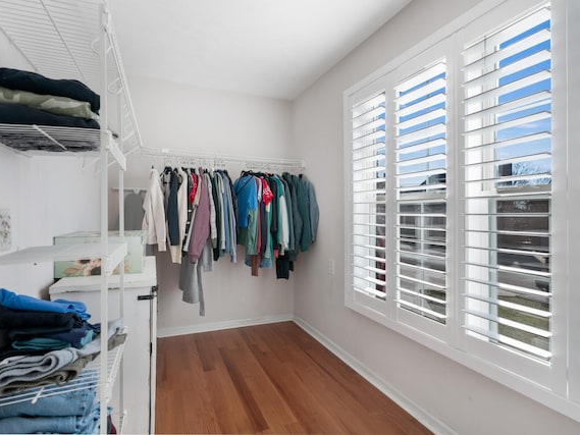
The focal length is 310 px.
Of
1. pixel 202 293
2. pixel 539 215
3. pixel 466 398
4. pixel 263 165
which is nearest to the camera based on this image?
pixel 539 215

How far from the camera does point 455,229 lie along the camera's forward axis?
156cm

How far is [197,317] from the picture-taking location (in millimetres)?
3148

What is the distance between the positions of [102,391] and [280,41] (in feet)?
7.78

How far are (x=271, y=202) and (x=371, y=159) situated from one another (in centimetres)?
111

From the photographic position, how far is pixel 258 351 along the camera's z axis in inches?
106

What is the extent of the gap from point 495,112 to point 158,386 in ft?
8.55

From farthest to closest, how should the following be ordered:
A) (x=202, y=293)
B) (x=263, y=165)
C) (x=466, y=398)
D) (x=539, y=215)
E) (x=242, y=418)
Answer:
(x=263, y=165) → (x=202, y=293) → (x=242, y=418) → (x=466, y=398) → (x=539, y=215)

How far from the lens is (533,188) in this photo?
1.28 m

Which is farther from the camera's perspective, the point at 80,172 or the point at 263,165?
the point at 263,165

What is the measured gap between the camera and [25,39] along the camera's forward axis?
1164 mm

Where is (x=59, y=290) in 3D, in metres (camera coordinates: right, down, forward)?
(-1.04, 0.33, 1.37)

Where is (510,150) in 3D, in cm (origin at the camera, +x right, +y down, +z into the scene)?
(100, -31, 140)

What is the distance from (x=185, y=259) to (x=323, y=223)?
1.33 meters

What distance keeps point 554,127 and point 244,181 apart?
229 centimetres

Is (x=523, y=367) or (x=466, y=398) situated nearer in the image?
(x=523, y=367)

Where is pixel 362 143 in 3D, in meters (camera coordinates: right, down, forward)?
(0.54, -0.56, 2.30)

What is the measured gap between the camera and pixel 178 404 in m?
1.96

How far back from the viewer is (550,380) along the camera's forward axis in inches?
46.5

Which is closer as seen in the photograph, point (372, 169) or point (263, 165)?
point (372, 169)

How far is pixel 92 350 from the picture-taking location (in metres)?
0.96

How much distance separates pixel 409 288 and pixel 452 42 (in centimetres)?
140

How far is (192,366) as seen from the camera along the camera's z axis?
96.6 inches
